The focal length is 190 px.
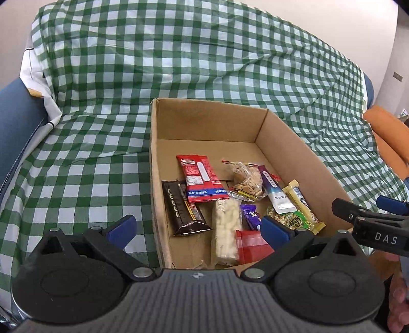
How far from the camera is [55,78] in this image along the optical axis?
0.393 metres

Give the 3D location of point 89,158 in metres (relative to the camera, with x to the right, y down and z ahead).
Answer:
(-0.249, -0.029, 0.380)

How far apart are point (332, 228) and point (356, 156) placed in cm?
67.3

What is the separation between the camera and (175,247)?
0.249 metres

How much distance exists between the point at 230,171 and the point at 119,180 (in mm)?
230

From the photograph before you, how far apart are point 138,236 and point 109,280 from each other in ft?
0.822

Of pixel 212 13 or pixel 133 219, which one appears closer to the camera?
pixel 133 219

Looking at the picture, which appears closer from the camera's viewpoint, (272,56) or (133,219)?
(133,219)

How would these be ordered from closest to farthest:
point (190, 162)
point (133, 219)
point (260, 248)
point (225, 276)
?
1. point (225, 276)
2. point (133, 219)
3. point (260, 248)
4. point (190, 162)

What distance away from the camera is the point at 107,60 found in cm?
44.0

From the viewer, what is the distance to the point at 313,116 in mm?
746

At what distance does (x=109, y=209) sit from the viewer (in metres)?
0.305

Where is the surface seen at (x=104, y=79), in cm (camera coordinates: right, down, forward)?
(-29.0, -28.3, 48.2)

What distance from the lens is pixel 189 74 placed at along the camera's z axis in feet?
1.807

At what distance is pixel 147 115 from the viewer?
1.780 ft

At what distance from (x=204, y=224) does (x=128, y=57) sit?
510mm

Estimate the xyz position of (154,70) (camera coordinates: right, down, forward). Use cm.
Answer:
(-13.8, -31.0, 51.5)

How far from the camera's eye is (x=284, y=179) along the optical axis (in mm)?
394

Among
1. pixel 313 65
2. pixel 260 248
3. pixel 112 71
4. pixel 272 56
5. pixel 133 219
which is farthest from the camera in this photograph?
pixel 313 65

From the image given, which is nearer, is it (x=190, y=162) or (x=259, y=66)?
(x=190, y=162)

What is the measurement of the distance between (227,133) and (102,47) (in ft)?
1.453

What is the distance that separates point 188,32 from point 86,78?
1.170ft

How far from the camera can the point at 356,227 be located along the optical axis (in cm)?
12.9
